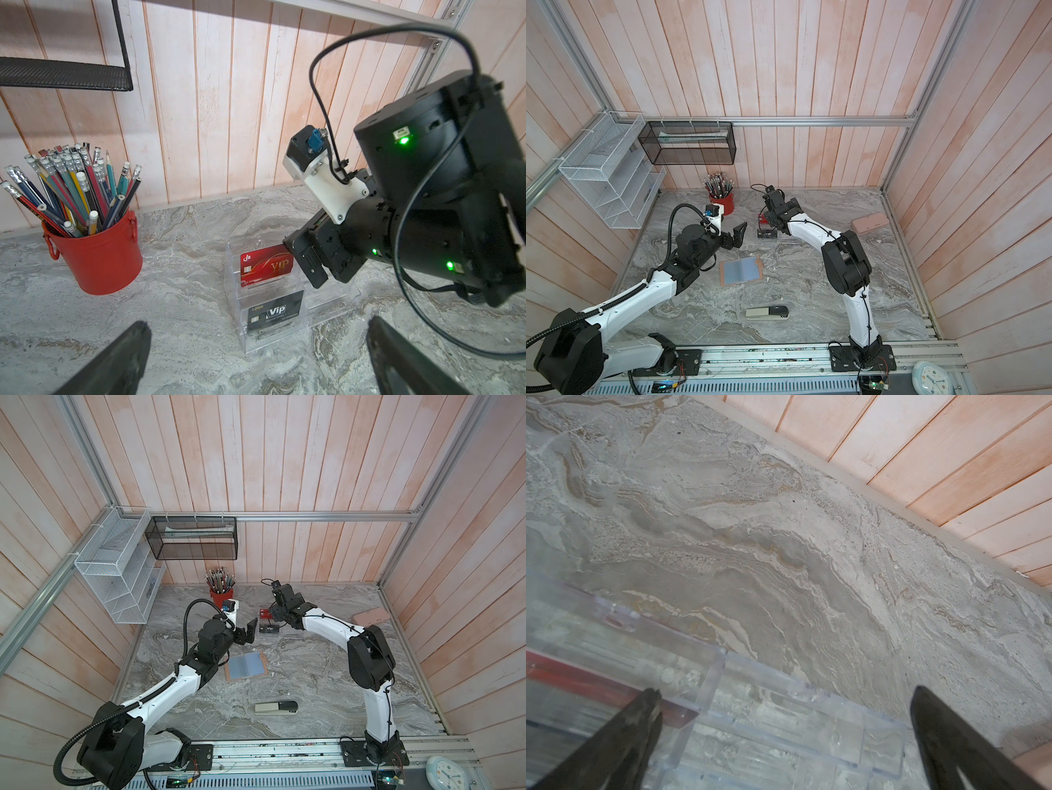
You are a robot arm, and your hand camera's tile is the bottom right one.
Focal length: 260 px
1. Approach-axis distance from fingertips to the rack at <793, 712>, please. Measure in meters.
The rack at <793, 712> is 0.072 m ahead.
